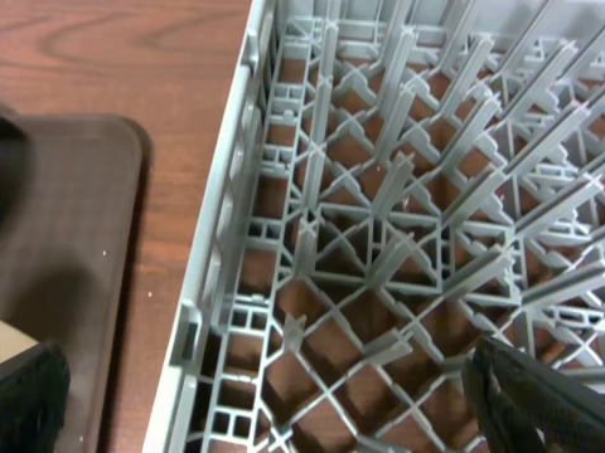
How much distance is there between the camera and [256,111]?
30.0 cm

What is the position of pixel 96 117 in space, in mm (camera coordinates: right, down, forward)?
(-183, -97, 346)

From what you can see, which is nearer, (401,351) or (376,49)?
(401,351)

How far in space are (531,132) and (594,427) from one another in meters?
0.340

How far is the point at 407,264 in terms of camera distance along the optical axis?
1.007 feet

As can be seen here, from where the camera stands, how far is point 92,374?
0.270 meters

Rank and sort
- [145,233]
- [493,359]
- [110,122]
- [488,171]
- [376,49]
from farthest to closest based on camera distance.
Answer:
1. [376,49]
2. [110,122]
3. [145,233]
4. [488,171]
5. [493,359]

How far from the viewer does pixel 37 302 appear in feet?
0.941

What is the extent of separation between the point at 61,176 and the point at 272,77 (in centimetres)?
20.4

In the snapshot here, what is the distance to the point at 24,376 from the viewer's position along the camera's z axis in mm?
73

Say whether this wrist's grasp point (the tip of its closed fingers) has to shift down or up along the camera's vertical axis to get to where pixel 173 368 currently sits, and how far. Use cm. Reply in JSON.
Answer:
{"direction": "down", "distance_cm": 3.2}

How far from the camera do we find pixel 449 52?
0.371m

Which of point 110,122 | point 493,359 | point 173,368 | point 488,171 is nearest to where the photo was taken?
point 493,359

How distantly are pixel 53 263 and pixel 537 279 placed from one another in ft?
1.184

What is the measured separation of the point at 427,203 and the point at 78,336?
276 millimetres

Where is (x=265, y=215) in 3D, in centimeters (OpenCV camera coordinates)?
(-3.0, -0.8, 32.2)

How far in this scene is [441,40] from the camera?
1.308 feet

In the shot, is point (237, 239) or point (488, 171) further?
point (237, 239)

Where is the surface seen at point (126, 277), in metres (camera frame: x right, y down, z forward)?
(-0.135, 0.039, 0.301)

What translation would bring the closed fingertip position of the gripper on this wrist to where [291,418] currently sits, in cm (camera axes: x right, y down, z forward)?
(0.3, 8.7, 16.4)

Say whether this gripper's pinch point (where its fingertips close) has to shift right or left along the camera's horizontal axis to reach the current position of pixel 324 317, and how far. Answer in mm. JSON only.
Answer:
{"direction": "right", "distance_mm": 24}

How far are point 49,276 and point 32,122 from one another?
0.148 meters

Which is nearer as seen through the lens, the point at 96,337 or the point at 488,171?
the point at 488,171

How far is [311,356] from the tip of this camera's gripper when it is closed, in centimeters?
19.8

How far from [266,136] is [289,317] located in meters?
0.153

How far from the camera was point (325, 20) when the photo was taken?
38.7 cm

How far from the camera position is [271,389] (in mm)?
275
